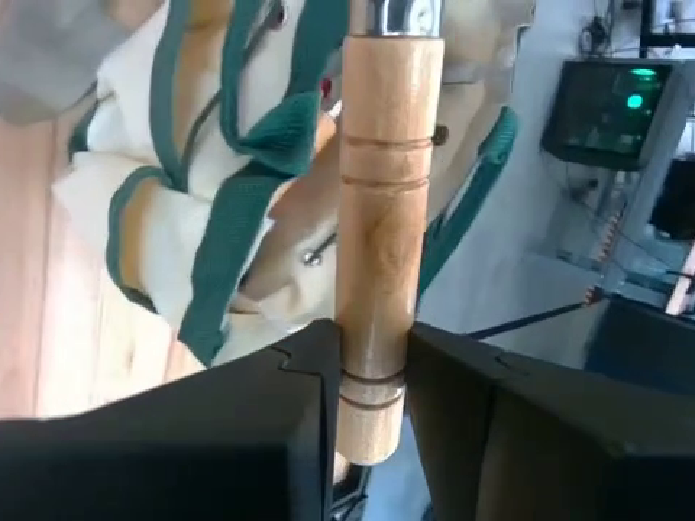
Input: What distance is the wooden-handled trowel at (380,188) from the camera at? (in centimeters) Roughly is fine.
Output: 8
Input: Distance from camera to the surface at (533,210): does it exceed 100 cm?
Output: Yes.
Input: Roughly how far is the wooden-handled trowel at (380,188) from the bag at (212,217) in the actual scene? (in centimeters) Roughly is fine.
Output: 9
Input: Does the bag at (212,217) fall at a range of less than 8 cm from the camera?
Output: No.
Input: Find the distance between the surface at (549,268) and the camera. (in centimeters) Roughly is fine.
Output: 338
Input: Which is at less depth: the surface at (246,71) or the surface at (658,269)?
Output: surface at (246,71)
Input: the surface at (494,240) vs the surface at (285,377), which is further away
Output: surface at (494,240)
